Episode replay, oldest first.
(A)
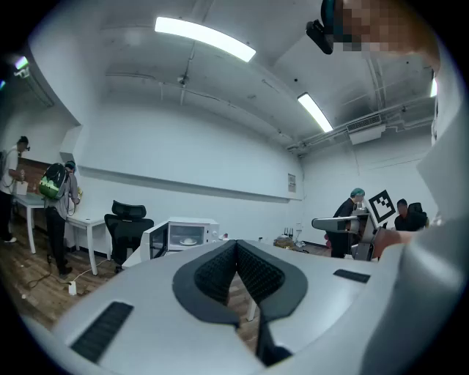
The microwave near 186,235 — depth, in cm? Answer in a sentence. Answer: In this image, the depth of the microwave near 186,235 is roughly 105cm.
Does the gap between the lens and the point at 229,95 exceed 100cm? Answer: yes
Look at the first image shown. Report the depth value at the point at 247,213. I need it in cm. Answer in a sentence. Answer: The point at 247,213 has a depth from the camera of 243cm.
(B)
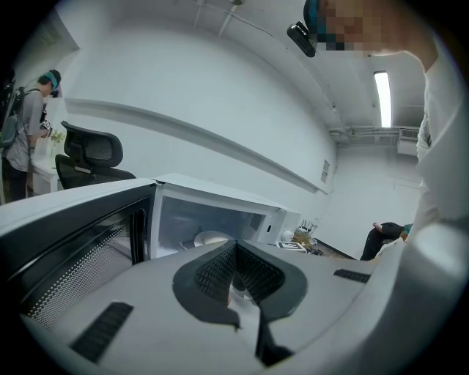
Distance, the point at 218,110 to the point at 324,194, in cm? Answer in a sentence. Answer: Going straight from the point at 218,110 to the point at 324,194 covers 331cm.
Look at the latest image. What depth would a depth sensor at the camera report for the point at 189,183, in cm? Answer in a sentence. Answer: From where the picture was taken, the point at 189,183 is about 29cm away.
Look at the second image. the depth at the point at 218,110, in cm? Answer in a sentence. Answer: The scene depth at the point at 218,110 is 109cm.
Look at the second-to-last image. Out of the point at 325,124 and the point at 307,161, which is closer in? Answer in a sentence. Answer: Comparing the point at 325,124 and the point at 307,161, the smaller distance from the camera belongs to the point at 325,124.
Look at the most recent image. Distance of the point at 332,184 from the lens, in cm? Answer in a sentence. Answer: The distance from the camera to the point at 332,184 is 265cm.
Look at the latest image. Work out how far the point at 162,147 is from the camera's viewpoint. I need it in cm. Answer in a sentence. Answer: The range from the camera to the point at 162,147 is 106cm.
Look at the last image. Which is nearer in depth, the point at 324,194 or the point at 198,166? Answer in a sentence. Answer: Comparing how far the point at 324,194 and the point at 198,166 are from the camera, the nearer is the point at 198,166.
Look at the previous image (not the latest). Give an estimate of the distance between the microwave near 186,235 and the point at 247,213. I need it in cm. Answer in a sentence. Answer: distance from the microwave near 186,235 to the point at 247,213 is roughly 159cm
